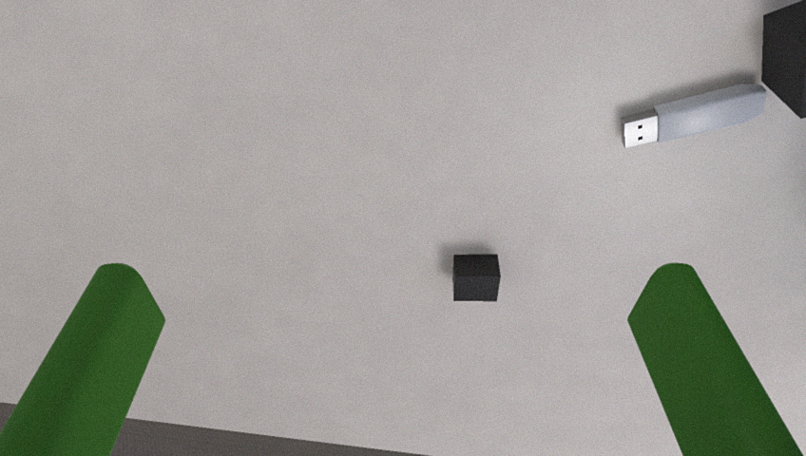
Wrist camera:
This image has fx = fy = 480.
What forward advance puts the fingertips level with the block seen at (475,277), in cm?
Looks like 9.0 cm.
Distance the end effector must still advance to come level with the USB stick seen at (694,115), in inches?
Roughly 3.7 in ahead of the tips.
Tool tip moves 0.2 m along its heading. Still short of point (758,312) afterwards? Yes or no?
no
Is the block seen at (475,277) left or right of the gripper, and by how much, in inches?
1.5 in right or so.
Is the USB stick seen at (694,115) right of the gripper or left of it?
Hmm, right.
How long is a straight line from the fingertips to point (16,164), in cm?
approx 21.1 cm
